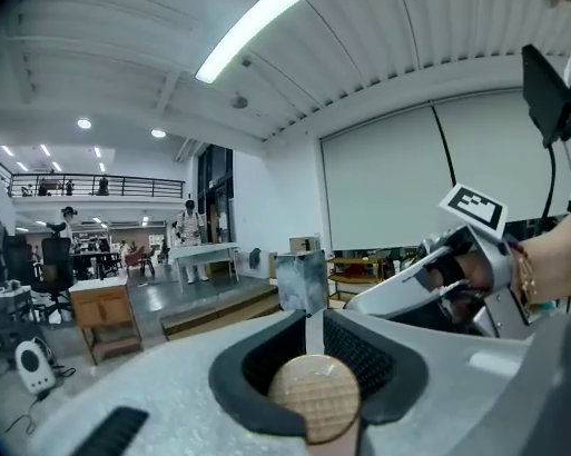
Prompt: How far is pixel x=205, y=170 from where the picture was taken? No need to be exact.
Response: Approximately 6.5 m.

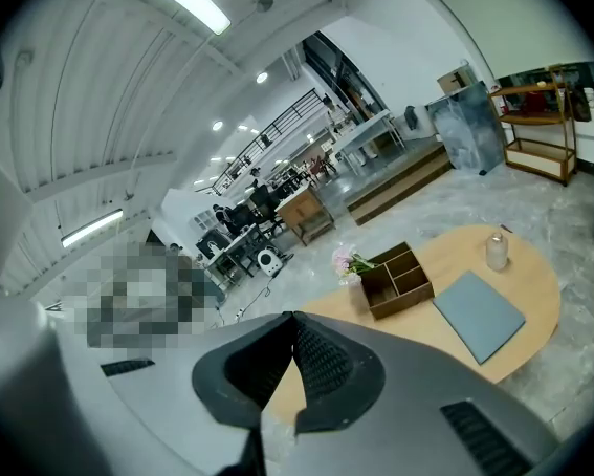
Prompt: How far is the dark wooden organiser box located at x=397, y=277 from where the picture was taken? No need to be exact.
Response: Approximately 0.4 m.

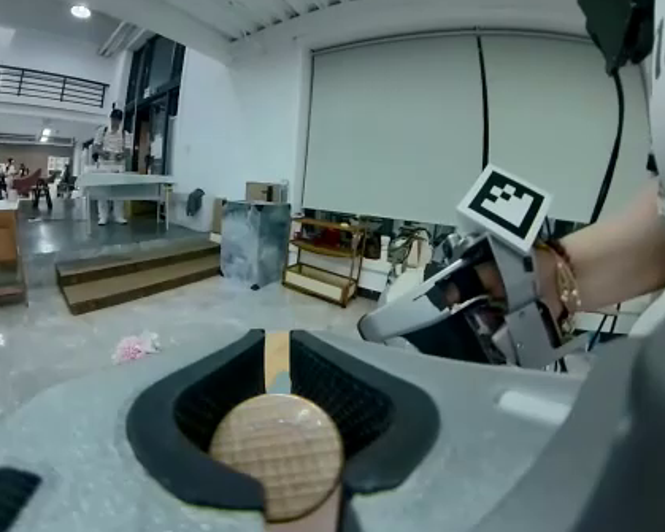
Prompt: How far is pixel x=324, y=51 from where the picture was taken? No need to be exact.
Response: Approximately 2.1 m.

